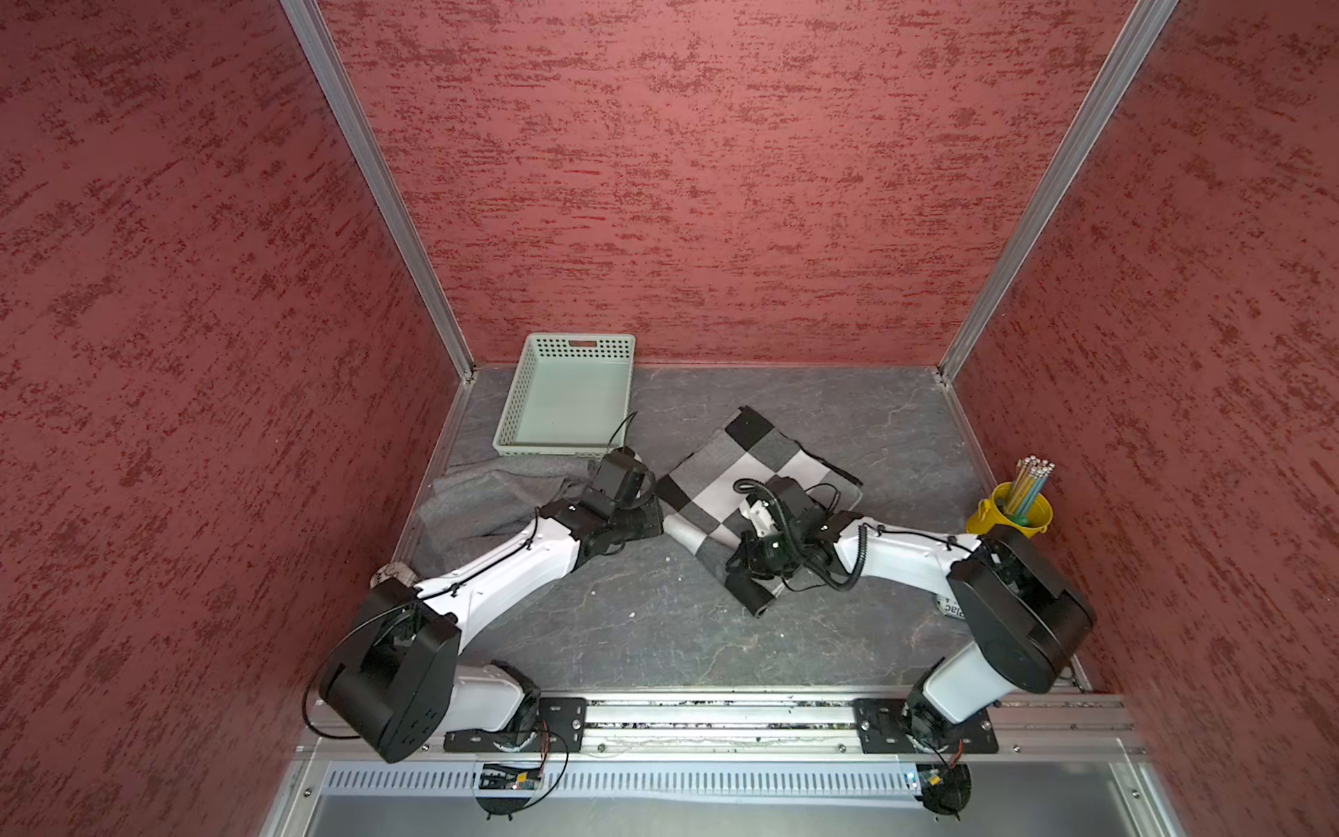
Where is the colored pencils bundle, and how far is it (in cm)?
(1031, 474), 84.8 cm
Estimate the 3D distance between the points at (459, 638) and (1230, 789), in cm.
93.1
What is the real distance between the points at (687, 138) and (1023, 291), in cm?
72.8
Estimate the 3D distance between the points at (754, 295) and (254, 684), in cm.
103.8
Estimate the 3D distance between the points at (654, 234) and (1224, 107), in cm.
81.7
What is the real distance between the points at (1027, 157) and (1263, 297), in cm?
43.6
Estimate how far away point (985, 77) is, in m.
0.786
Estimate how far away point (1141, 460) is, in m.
0.746
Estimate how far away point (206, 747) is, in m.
0.596
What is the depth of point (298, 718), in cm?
73.9
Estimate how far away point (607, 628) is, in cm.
85.1
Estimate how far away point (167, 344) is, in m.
0.545
